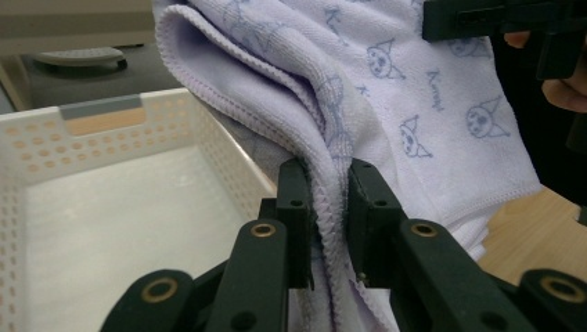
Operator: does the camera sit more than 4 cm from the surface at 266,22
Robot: yes
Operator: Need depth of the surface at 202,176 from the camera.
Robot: roughly 37.7 cm
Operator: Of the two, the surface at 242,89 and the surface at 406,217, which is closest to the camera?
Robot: the surface at 406,217
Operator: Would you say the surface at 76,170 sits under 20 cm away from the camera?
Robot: no
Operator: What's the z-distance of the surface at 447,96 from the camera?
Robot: roughly 19.2 cm
